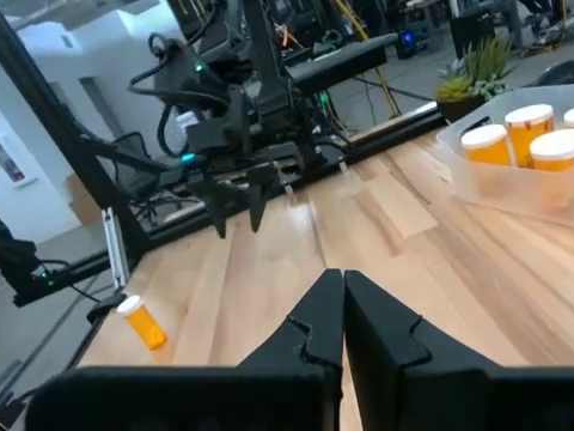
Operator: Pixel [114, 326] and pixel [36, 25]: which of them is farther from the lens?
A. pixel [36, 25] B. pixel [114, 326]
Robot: A
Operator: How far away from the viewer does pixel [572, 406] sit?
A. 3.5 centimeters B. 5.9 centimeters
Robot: A
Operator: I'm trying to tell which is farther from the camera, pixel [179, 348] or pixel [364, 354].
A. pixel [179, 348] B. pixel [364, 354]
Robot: A
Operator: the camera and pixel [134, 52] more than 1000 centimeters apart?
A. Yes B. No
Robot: B
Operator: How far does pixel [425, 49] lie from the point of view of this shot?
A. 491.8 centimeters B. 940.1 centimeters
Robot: A
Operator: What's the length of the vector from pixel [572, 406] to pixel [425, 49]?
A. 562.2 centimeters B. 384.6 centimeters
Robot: A
